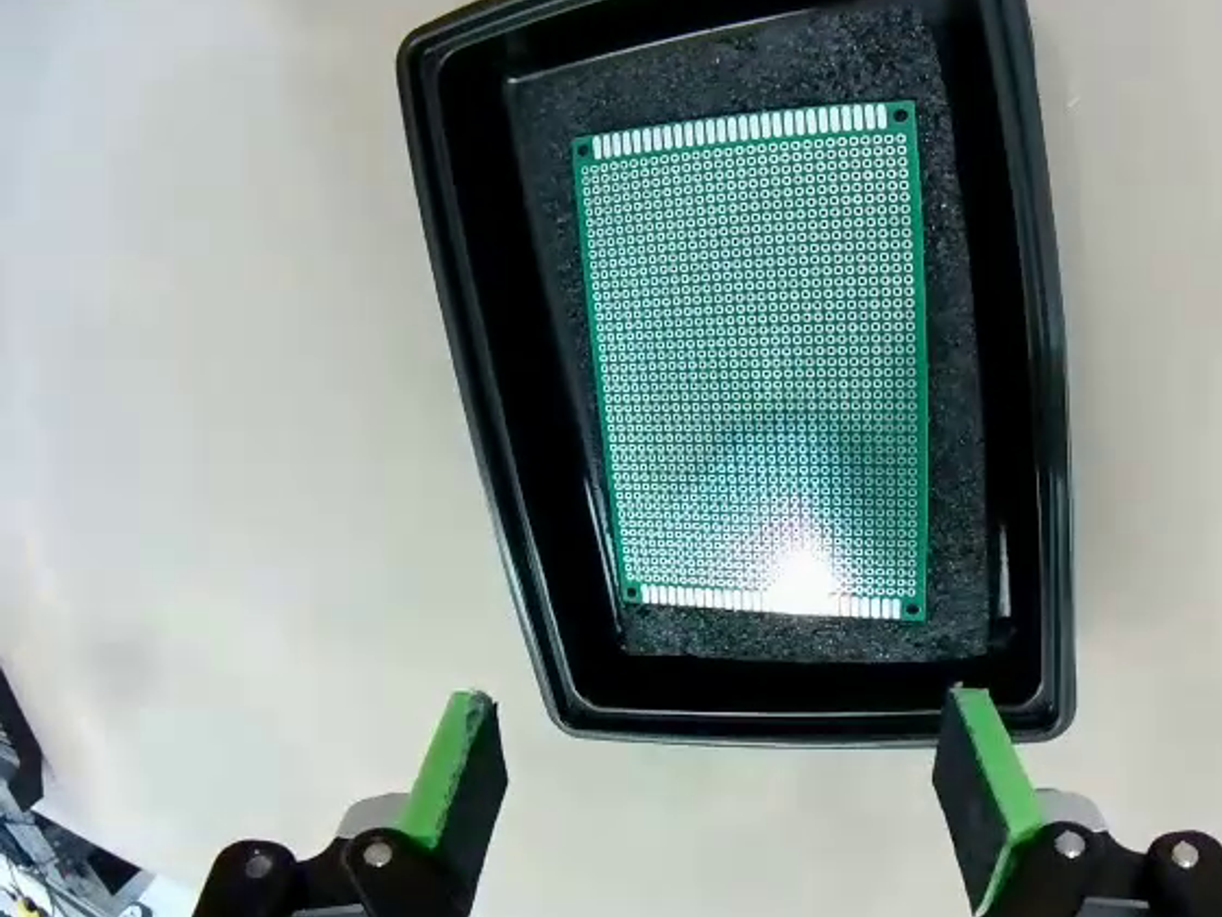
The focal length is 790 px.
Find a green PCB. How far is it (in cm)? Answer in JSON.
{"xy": [752, 245], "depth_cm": 17.0}
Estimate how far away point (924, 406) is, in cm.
17.1
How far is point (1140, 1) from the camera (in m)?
0.133
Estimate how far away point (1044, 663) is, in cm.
16.6
